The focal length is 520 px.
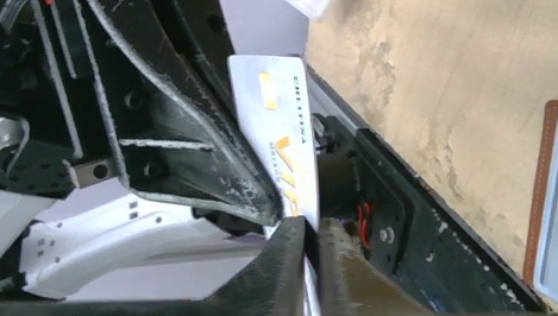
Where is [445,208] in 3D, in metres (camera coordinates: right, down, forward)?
(0.125, 0.038, 0.379)

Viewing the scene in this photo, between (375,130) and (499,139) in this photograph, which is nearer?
(499,139)

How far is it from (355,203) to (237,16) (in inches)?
13.63

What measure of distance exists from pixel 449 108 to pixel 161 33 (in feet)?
0.75

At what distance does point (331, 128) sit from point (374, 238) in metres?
0.14

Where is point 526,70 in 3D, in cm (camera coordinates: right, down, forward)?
(13.7, -4.9, 27.5)

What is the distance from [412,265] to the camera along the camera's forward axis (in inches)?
16.04

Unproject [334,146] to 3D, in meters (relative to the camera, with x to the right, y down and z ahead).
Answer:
(0.059, -0.012, 0.535)

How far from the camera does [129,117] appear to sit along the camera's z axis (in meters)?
0.20

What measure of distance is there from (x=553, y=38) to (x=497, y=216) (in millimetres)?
113

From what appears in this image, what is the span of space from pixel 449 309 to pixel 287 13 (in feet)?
1.57

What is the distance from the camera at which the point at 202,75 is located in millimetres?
191

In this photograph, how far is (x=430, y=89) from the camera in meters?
0.38

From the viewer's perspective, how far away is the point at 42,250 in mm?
482

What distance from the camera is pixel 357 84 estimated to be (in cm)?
50.7

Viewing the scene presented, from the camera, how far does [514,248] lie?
29.4cm

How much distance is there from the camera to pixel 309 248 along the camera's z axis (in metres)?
0.12

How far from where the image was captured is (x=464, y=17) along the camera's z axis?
0.33m

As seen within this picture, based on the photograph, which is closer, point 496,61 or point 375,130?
point 496,61

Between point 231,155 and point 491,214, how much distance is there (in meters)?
0.21

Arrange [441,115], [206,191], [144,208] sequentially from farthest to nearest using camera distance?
[144,208] → [441,115] → [206,191]

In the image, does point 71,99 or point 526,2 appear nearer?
point 71,99

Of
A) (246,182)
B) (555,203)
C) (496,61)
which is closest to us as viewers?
(246,182)
